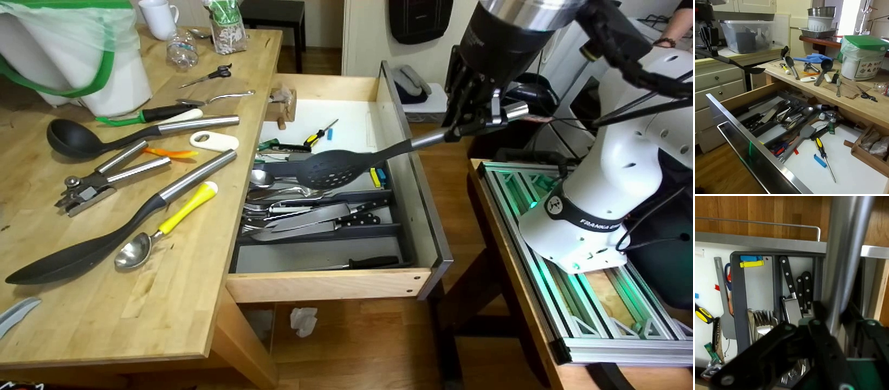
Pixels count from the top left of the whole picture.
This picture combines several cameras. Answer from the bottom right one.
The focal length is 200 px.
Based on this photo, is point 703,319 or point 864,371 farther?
point 703,319

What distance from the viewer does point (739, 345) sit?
1.979 ft

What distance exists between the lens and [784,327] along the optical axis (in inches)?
4.66

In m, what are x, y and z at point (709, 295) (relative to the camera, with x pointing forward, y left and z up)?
(0.624, 0.258, -0.006)

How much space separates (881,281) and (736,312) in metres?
0.387

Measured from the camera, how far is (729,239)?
1.273ft

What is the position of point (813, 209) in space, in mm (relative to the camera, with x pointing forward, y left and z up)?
(1100, -122, 465)

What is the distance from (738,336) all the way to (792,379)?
0.213 meters

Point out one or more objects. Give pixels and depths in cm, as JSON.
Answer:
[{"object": "handle", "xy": [848, 249], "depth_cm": 12.2}, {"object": "grey organizer", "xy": [738, 304], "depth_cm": 56.7}, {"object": "screwdriver", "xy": [700, 312], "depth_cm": 62.6}]

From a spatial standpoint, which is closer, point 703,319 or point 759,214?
point 703,319

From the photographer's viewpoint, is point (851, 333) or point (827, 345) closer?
point (827, 345)

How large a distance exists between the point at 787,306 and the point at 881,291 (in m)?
0.246

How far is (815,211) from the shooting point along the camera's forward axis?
3.610ft

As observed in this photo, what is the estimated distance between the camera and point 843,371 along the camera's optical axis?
0.252ft

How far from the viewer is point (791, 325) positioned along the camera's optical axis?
12.1cm

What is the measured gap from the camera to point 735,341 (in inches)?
25.61

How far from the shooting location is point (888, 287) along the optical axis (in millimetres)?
1187

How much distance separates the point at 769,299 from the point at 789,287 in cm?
7.7
